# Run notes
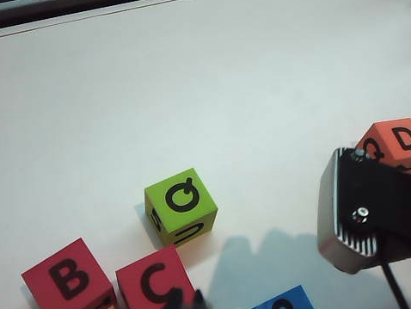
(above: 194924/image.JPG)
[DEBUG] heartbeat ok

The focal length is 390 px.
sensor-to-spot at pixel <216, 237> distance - 15.7 inches.
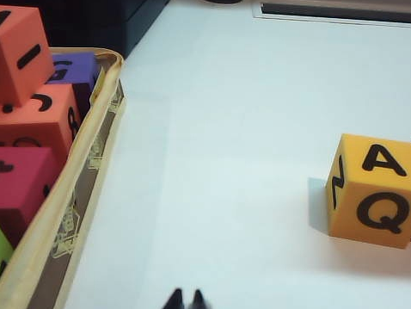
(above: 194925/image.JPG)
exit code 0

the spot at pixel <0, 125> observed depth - 10.2 inches.
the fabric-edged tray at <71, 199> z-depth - 8.9 inches.
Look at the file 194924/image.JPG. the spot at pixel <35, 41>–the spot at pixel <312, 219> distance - 16.3 inches.
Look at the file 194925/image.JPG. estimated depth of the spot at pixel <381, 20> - 23.0 inches.
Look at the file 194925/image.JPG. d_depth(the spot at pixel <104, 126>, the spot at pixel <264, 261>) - 2.7 inches.
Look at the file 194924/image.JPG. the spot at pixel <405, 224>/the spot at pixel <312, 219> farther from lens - The spot at pixel <312, 219>.
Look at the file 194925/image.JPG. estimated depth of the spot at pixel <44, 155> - 9.2 inches.
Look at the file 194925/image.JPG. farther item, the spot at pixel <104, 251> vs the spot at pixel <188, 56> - The spot at pixel <188, 56>.
